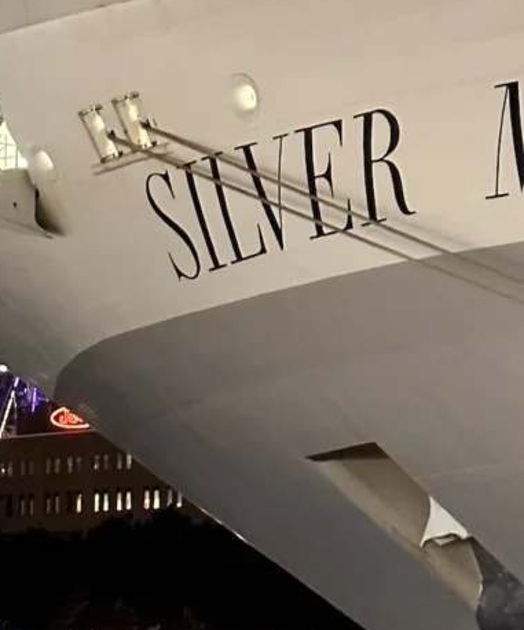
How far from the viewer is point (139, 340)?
1557 centimetres

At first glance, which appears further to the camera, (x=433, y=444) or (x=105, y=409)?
(x=105, y=409)

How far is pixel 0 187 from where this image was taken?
15261mm

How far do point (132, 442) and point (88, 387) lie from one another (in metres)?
0.78

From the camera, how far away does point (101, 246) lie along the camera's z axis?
49.8ft

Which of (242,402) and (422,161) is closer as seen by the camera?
(422,161)

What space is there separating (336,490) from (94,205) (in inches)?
110

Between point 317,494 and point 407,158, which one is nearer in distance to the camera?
point 407,158

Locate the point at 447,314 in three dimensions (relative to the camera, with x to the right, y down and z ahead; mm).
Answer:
(1170, -5, 13241)

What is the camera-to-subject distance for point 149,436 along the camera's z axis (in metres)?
17.1

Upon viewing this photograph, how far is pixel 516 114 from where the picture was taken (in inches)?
495

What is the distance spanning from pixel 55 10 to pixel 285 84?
1943mm

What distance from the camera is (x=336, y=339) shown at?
1397 centimetres

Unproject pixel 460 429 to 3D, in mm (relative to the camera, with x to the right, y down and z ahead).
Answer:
(1310, 758, 13951)

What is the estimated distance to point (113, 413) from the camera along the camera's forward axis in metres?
17.2

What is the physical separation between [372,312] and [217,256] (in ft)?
4.20

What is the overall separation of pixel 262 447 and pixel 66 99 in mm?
3051

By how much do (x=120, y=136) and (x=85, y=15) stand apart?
0.87 meters

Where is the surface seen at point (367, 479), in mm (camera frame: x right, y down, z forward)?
(783, 1212, 15611)

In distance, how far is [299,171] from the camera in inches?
535

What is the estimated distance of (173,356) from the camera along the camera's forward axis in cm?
1537
